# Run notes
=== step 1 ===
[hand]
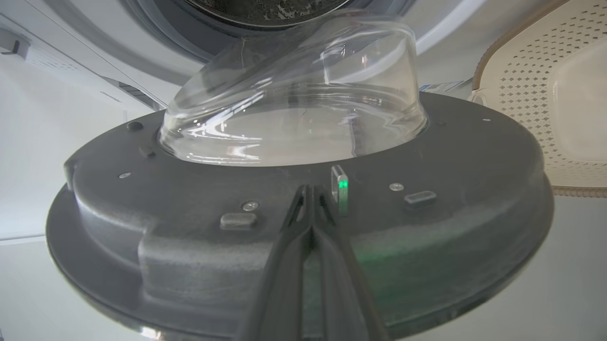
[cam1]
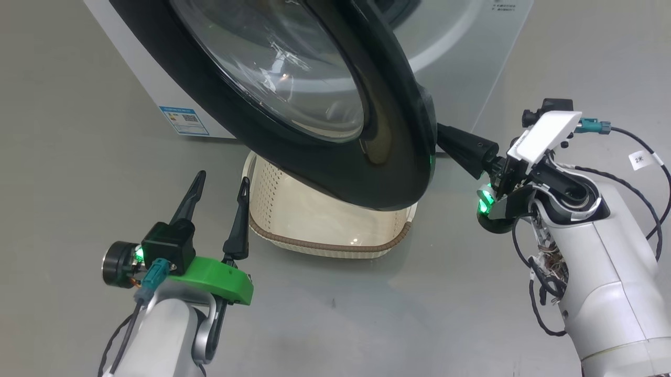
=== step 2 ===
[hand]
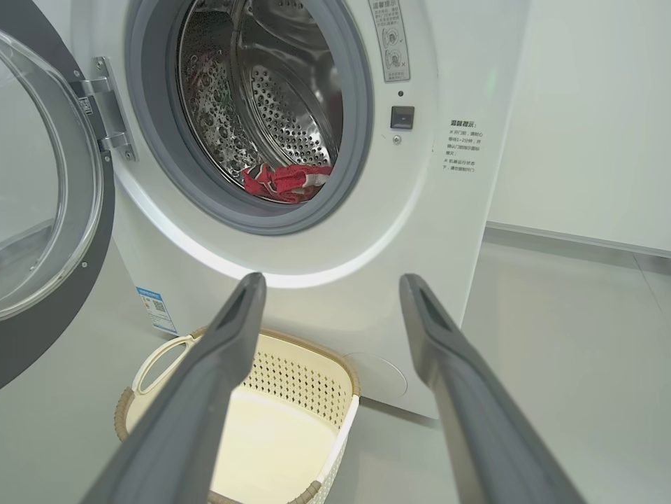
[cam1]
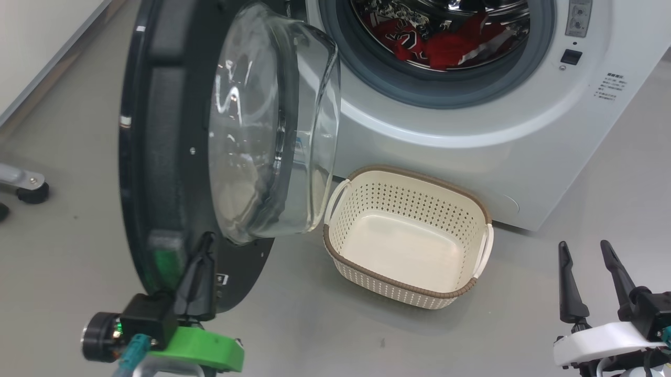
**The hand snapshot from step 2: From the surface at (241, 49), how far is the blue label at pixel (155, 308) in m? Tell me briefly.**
Just about 0.570m.

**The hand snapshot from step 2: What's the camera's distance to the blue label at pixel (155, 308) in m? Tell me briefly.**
It's roughly 0.637m from the lens.

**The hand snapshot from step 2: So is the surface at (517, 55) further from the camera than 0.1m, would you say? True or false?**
True.

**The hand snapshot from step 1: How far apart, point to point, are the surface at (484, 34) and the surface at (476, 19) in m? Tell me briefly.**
Around 0.047m, point to point.

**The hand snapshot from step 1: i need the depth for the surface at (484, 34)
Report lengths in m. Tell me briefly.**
It's 0.322m away.

